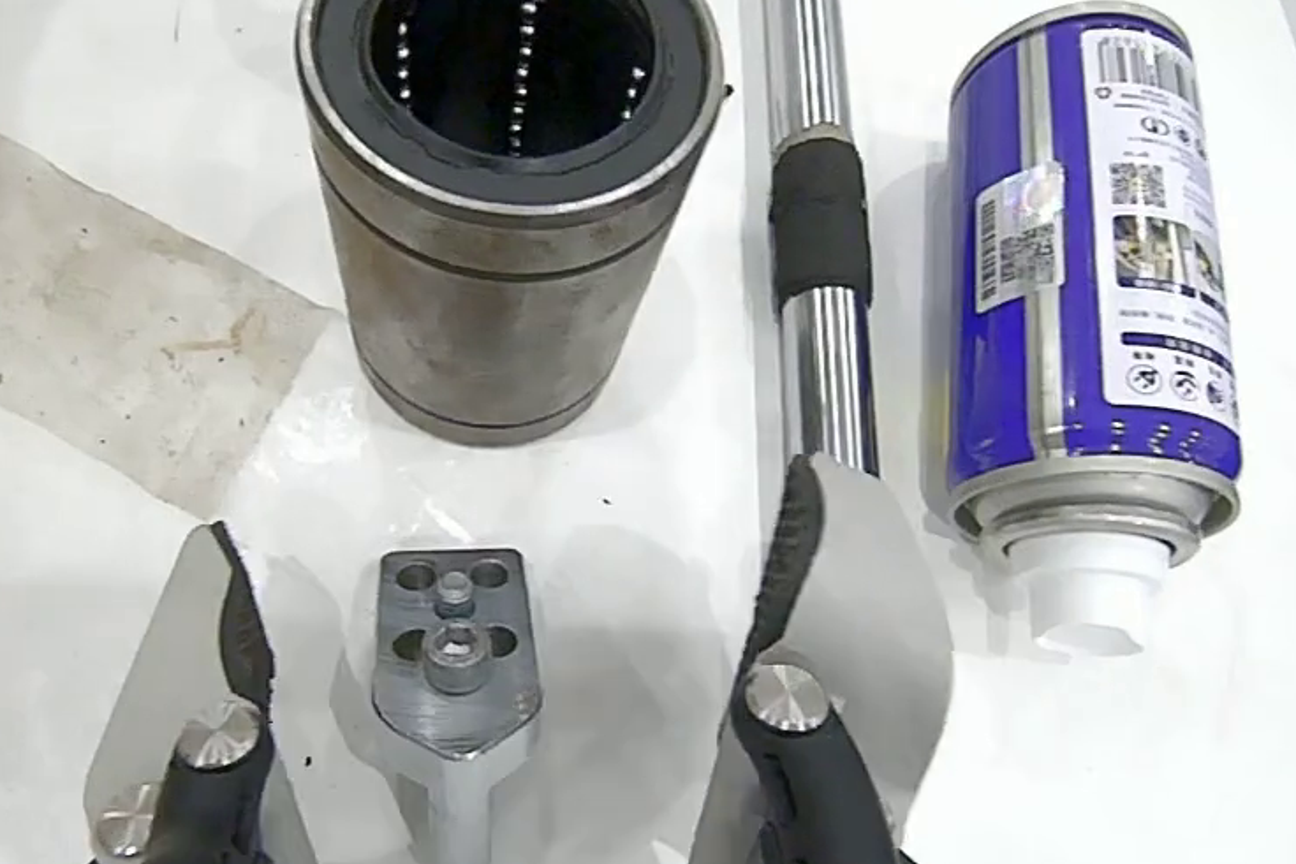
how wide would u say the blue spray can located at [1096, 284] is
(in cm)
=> 4.3 centimetres
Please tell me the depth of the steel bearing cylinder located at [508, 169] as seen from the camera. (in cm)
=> About 9.8 centimetres.
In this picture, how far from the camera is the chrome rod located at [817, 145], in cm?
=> The depth is 16.2 centimetres.
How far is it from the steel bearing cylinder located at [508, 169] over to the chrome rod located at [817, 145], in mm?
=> 91 millimetres
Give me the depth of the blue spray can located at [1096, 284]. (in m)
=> I'd estimate 0.128 metres.
